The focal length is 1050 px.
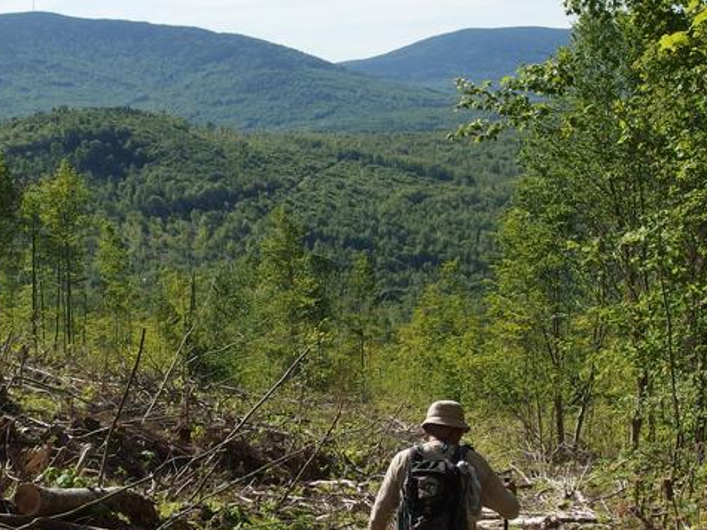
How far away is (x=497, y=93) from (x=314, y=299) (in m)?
26.7

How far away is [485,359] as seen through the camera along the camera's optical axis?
110ft

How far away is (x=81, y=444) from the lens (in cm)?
1150

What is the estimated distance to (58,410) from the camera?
501 inches

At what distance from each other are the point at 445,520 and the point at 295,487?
7351 mm

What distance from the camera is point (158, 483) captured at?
453 inches

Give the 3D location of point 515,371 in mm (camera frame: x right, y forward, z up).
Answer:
(5176, 33757, -3439)

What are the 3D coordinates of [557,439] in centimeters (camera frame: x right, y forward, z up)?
(627, 3244, -542)

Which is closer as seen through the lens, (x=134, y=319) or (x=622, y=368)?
(x=622, y=368)

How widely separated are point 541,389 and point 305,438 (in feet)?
64.0

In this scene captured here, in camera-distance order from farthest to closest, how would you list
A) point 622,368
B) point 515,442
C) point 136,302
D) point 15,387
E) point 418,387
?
point 136,302, point 418,387, point 515,442, point 622,368, point 15,387

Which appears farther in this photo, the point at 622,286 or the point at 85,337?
the point at 85,337

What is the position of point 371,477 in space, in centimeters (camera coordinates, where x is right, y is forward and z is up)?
(24, 1409, -288)

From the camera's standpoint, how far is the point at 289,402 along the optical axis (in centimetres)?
1934

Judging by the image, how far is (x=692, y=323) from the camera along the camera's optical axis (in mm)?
15745

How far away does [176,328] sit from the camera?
51.3 meters

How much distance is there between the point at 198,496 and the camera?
404 inches

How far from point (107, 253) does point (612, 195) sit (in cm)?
3032

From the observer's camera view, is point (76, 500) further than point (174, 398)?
No

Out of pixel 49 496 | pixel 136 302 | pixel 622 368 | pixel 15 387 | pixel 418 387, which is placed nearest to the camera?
pixel 49 496

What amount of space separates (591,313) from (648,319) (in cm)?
956

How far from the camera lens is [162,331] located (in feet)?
170

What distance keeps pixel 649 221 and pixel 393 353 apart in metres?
41.5
